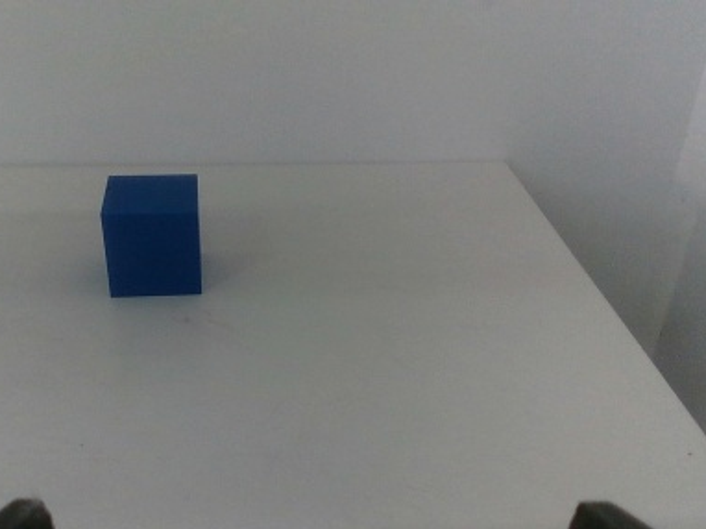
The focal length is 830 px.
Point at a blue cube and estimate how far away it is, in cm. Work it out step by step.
Pixel: (154, 235)
Edge pixels: (148, 176), (153, 295)
Apparent size = √((153 − 148)² + (295 − 176)²) = 119 px
Actual size ≈ 6.8 cm
Distance from the camera = focal length × actual size ÷ apparent size = 830 × 6.8 ÷ 119 = 47.4 cm
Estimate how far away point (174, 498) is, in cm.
33.7
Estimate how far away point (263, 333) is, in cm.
44.1
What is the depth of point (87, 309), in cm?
46.1
